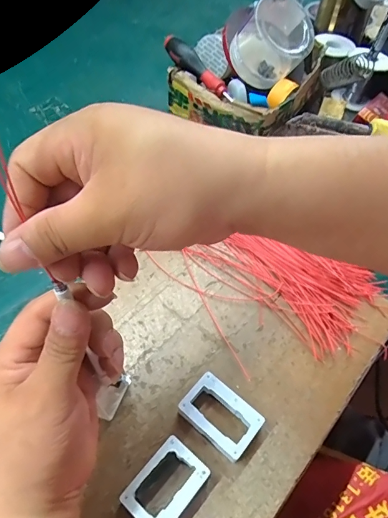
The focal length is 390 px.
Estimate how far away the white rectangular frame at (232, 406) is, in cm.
31.3
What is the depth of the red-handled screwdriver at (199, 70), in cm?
51.6
